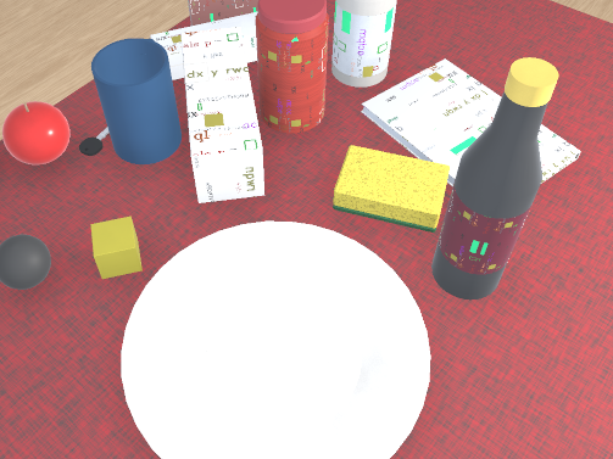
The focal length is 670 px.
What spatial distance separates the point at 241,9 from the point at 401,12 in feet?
0.70

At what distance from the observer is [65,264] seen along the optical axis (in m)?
0.62

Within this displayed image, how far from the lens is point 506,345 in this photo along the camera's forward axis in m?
0.58

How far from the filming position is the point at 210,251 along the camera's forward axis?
0.61 metres

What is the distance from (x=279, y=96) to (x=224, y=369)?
0.28 m

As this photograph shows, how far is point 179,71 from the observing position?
775 millimetres

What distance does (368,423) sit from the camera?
0.53 metres

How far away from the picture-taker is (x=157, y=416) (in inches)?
20.48

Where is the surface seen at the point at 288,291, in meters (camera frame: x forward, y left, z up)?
(0.604, 0.017, -0.055)

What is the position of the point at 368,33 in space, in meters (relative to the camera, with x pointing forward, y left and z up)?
(0.719, -0.067, 0.211)

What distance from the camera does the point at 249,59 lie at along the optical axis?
2.622ft

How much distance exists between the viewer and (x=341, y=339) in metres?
0.58

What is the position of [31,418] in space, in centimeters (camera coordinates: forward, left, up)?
(53.2, 21.9, -15.0)

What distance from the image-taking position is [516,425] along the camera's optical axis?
1.775 ft
